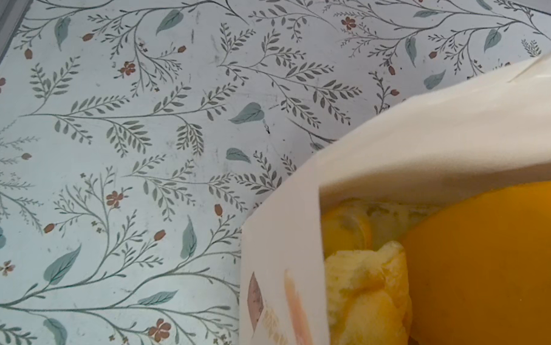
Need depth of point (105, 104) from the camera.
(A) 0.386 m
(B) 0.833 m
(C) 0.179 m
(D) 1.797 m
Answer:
A
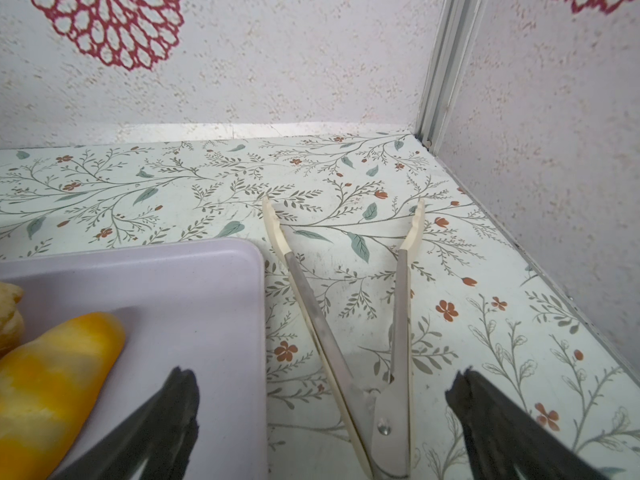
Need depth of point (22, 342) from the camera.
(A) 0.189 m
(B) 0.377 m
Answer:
A
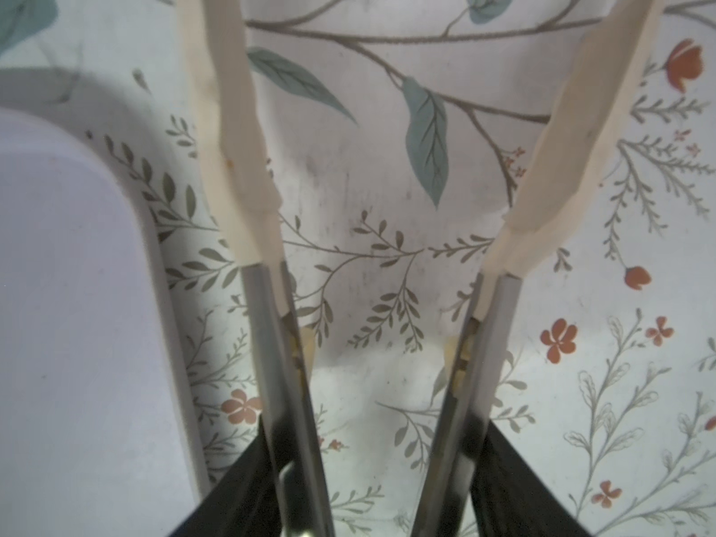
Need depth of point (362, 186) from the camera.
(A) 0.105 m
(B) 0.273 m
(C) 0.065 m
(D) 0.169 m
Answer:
A
